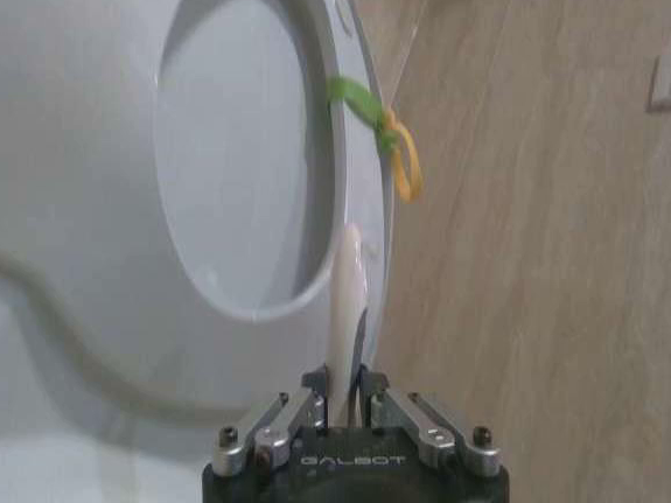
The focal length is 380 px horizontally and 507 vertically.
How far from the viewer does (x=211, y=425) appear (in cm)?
33.7

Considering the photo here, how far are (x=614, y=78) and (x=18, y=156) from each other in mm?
859

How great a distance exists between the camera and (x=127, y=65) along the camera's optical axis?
0.783 feet

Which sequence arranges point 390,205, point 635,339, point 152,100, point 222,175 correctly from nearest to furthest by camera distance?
point 152,100, point 222,175, point 390,205, point 635,339

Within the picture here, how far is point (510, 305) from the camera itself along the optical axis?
0.66 metres

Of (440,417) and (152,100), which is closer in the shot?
(440,417)

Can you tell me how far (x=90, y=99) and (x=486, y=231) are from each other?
675 millimetres

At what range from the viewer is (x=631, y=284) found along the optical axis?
0.56 meters

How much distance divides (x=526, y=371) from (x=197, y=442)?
50.8cm

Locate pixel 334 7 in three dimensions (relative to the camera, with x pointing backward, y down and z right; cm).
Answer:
(-46.0, -22.0, -0.2)

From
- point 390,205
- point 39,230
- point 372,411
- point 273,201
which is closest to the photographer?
point 372,411

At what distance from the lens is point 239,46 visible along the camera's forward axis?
395mm

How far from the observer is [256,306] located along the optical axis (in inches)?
15.37

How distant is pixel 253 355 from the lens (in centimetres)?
32.9

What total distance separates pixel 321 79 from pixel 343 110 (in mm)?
48

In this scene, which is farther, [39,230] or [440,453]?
[39,230]

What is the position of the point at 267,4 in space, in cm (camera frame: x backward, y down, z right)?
(-42.9, -20.9, -7.7)

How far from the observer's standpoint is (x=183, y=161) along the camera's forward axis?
33.9 cm

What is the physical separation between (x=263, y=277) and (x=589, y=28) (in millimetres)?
770

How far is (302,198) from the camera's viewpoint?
0.45 metres

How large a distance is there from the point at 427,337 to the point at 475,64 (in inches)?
20.26

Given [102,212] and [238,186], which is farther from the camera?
[238,186]

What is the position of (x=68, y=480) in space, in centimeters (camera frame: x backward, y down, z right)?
(-25.4, 11.8, -18.4)
